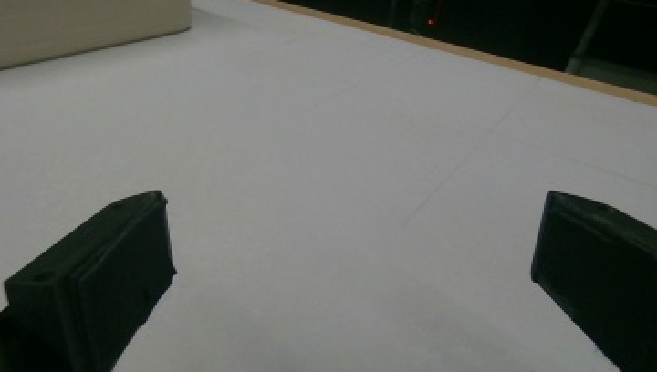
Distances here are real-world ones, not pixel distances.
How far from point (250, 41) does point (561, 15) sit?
4.546ft

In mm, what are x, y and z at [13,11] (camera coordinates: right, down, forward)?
(-256, -142, 317)

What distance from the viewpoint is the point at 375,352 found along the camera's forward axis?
5.81 inches

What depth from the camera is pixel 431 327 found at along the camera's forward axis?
15.9cm

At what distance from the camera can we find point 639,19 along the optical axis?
4.296 ft

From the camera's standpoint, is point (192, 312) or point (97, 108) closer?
point (192, 312)

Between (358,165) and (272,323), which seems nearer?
(272,323)

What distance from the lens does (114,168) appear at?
0.749ft

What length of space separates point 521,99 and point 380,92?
124mm

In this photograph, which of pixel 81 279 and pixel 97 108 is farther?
pixel 97 108

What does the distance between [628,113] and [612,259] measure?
1.120 ft

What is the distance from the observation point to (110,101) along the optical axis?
11.65 inches

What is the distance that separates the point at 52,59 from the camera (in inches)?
13.93

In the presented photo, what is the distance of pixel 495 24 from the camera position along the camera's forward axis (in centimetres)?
157.0

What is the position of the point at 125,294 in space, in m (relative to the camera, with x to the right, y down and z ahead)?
(-0.038, 0.020, 0.073)

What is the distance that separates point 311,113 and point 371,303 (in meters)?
0.17

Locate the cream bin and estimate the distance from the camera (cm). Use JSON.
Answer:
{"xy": [50, 17], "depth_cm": 33.7}

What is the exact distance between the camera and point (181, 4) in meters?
0.43
